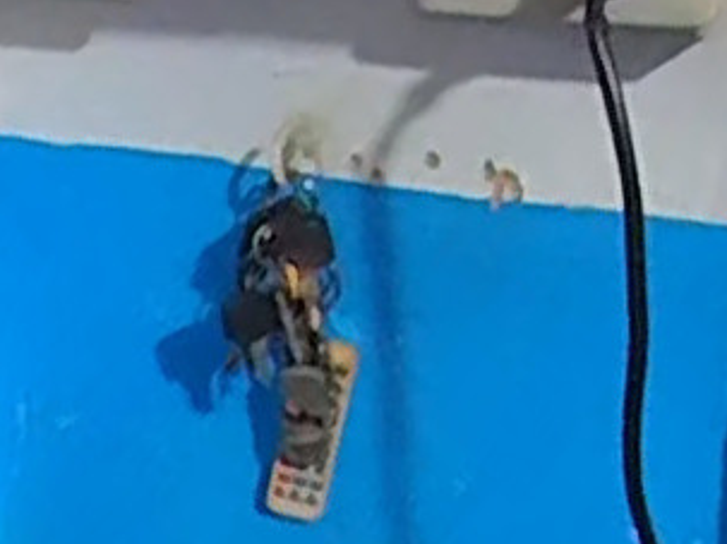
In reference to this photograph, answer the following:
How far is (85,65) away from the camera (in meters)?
0.728

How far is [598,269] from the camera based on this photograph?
2.098ft

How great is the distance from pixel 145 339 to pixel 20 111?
131 millimetres

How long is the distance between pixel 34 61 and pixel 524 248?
25.9cm

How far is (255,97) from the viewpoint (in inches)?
27.62

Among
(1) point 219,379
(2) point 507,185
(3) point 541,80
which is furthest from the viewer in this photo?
(1) point 219,379

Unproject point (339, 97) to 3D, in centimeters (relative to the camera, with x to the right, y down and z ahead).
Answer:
(-1.1, -7.9, 68.4)

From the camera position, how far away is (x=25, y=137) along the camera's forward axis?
74.3 centimetres

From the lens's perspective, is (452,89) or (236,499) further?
(236,499)

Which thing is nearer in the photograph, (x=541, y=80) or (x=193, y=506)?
(x=541, y=80)

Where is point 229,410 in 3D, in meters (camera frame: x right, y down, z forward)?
(-0.068, 0.071, 0.775)

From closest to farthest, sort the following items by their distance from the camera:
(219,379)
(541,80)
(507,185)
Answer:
(541,80), (507,185), (219,379)

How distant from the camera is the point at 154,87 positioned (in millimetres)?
719

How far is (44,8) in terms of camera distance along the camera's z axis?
72.2 centimetres

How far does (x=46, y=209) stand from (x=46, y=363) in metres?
0.088

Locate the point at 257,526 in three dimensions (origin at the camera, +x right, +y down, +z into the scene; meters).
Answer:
(-0.055, 0.133, 0.798)

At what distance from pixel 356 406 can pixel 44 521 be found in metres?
0.204

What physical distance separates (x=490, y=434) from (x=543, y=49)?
0.201 metres

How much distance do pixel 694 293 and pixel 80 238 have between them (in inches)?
12.09

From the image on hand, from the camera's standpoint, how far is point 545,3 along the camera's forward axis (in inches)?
23.00

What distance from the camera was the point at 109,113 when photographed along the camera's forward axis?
72.9 cm

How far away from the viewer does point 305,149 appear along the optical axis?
705 mm
